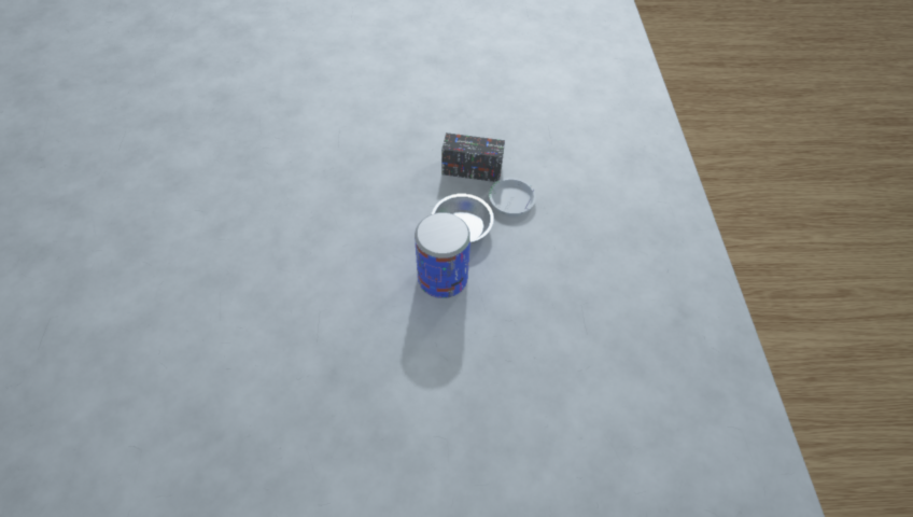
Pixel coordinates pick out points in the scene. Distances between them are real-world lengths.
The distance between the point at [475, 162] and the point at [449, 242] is 0.226 m.
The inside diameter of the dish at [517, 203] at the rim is 0.067 m.
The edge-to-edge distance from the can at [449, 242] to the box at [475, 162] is 0.163 m.
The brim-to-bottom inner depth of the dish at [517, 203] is 0.011 m.
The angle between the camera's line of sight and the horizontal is 55°.
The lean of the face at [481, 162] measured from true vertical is 0°.
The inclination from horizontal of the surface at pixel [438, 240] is 0°.
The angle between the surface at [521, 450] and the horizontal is 0°.
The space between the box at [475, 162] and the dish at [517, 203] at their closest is 0.006 m.
